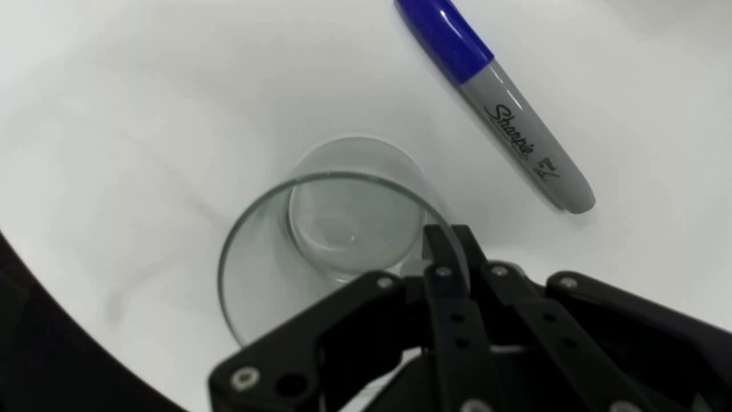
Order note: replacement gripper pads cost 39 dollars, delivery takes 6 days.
How far does the camera sit from pixel (698,170)? Reply in plain English.
=> Somewhere near 209 mm.
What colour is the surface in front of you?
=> White
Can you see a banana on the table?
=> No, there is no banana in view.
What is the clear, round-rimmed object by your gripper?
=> A drinking glass
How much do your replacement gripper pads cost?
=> 39 dollars
